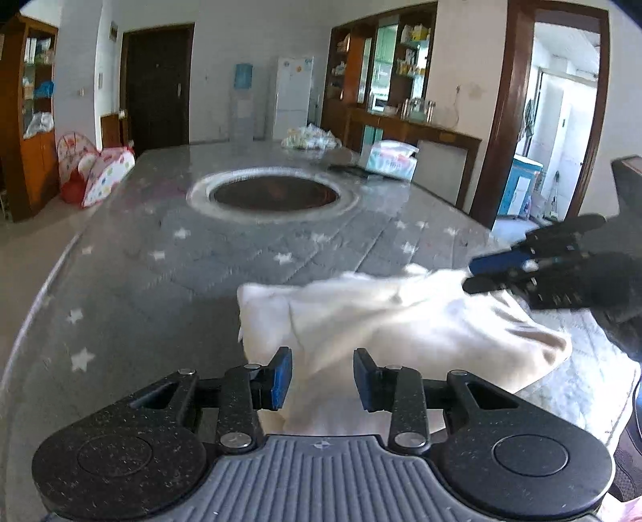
What's the distance from my viewpoint to the point at x=509, y=254? Round it.
9 in.
checking depth order, the point at x=509, y=379 or the point at x=343, y=268 nearer the camera?
The point at x=509, y=379.
Give me the depth of the point at x=339, y=151. Round it.
37 in.
Which object lies further away from the lens, the point at x=120, y=249 or the point at x=511, y=355?
The point at x=120, y=249.
Depth to the point at x=229, y=75, please. Round it.
132 in.
Can you measure the point at x=343, y=268 to the point at x=509, y=254? Round it.
7 in.
Between the point at x=339, y=151 and the point at x=511, y=355, what's the distance? Round it.
35 in.
